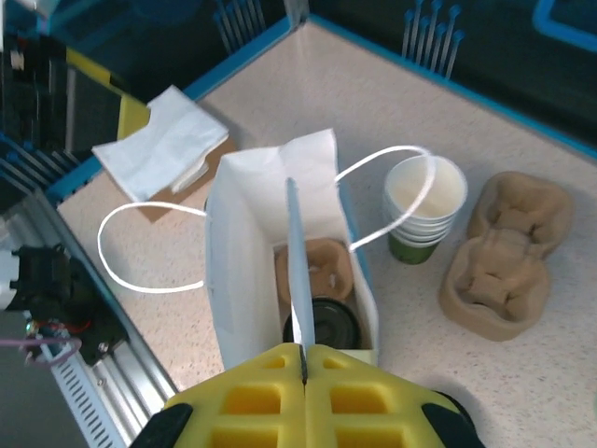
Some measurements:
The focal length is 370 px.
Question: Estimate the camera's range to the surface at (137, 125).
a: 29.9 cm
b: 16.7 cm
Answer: a

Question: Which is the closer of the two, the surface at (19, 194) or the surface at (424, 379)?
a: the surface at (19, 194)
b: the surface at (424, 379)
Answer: b

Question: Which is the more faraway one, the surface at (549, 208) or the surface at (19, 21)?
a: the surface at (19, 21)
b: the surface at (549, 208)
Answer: a

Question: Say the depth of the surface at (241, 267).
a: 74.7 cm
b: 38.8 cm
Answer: b

